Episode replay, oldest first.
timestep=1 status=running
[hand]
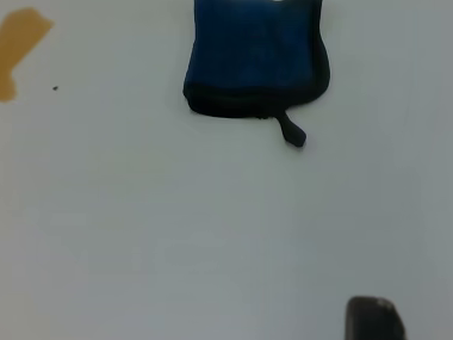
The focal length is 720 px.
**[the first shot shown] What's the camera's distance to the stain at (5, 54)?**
about 24.3 inches

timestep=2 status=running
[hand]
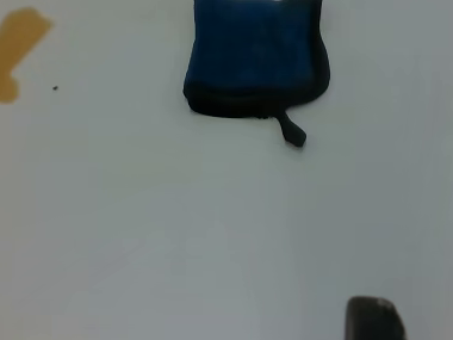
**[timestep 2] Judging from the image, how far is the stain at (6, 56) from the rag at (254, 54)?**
about 8.3 inches

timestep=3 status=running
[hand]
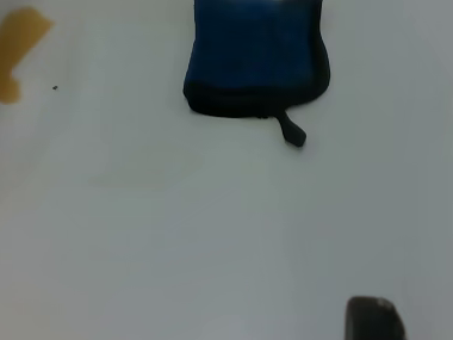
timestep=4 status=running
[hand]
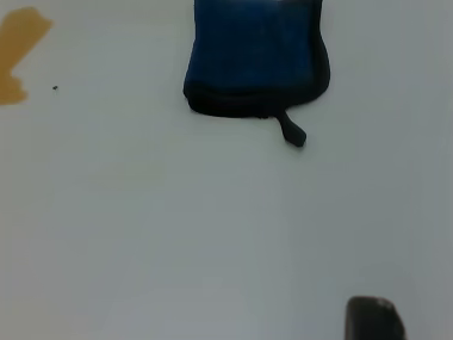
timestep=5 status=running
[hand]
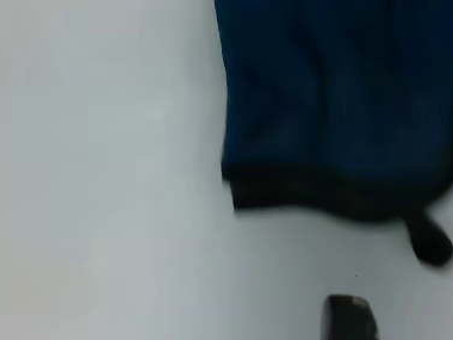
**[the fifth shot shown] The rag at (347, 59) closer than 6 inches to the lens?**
no

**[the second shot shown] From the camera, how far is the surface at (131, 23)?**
about 24.8 inches

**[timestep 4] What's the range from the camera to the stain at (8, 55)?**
about 24.2 inches

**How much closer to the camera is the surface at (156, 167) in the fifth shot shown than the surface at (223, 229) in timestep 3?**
9.0 inches

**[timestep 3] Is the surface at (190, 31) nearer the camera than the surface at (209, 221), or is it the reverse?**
the surface at (209, 221)

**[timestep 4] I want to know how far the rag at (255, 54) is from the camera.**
about 23.2 inches

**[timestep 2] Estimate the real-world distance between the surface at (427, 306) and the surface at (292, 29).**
about 9.9 inches

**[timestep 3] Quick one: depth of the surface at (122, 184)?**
about 21.4 inches

